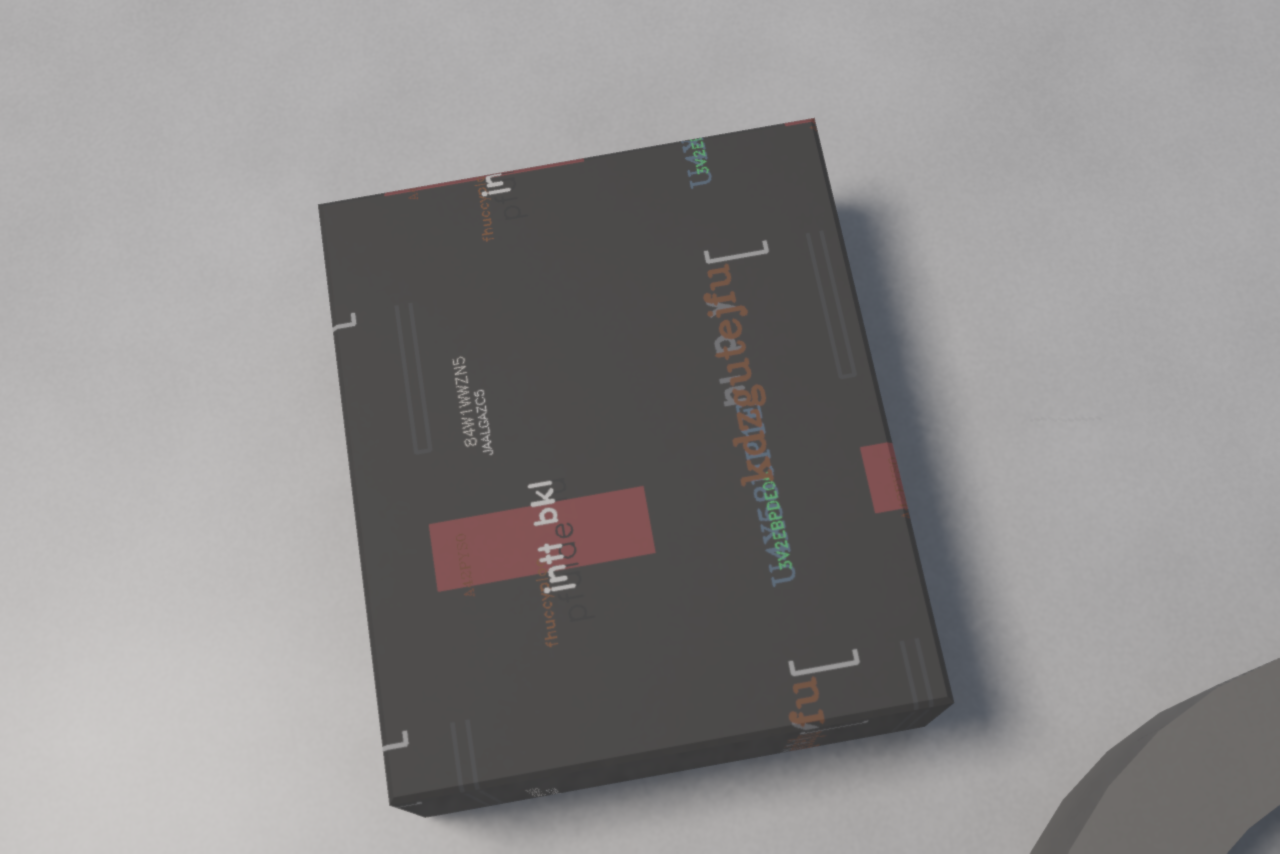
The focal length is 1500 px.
Which of these two is further from the camera: the spot at pixel [185, 331], the spot at pixel [1262, 781]? The spot at pixel [185, 331]
Which object lies further away from the lens, the spot at pixel [156, 41] or the box located at [621, 472]? The spot at pixel [156, 41]
Please compute the straight-line distance between the box located at [621, 472] and the spot at pixel [145, 442]. 3.1 in
Who's closer to the camera, the spot at pixel [778, 249] or the spot at pixel [0, 107]? The spot at pixel [778, 249]
Estimate the distance between the camera and the spot at pixel [1157, 381]. 8.7 in
